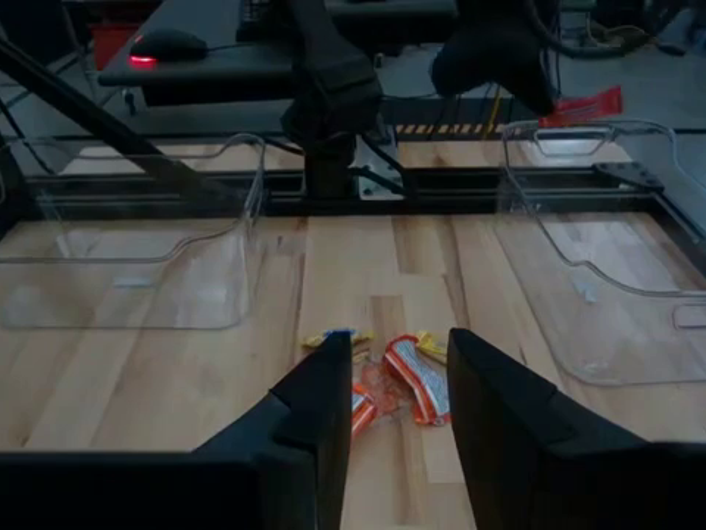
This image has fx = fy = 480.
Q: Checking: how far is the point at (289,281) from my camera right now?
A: The camera is separated from the point at (289,281) by 0.456 meters.
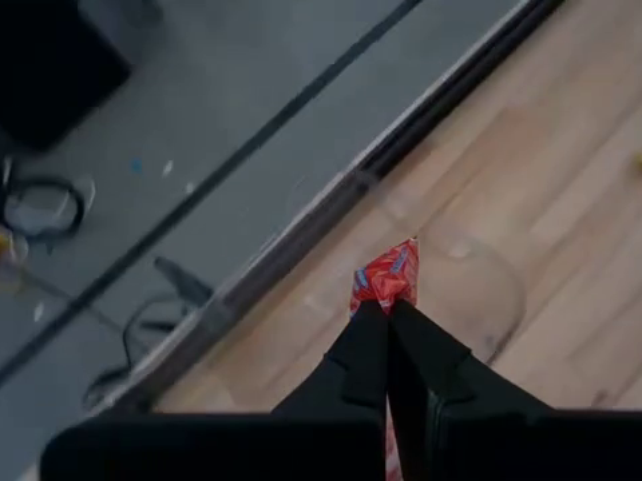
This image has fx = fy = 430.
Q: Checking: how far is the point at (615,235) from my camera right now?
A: The camera is separated from the point at (615,235) by 0.321 meters.
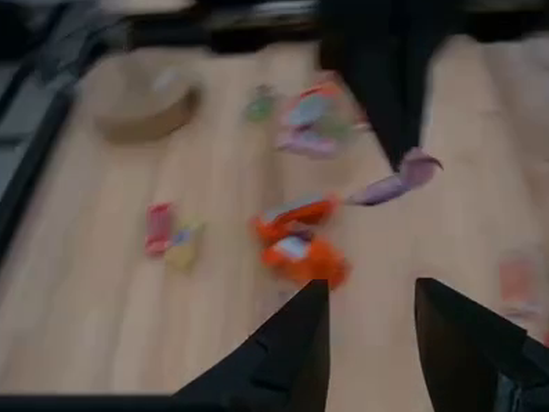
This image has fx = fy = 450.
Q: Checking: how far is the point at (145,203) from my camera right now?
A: The camera is separated from the point at (145,203) by 0.481 meters.
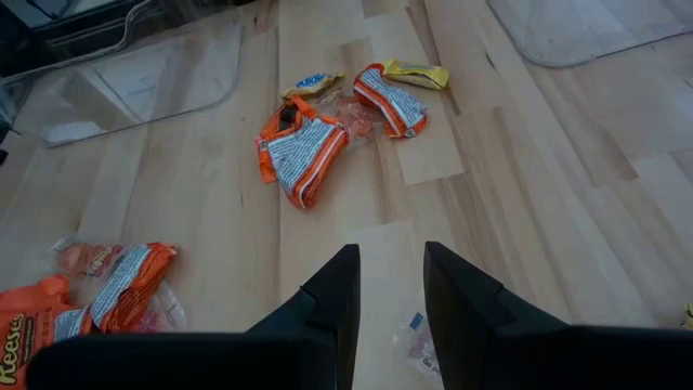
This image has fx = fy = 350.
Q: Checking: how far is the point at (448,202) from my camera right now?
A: The camera is separated from the point at (448,202) by 0.232 meters.
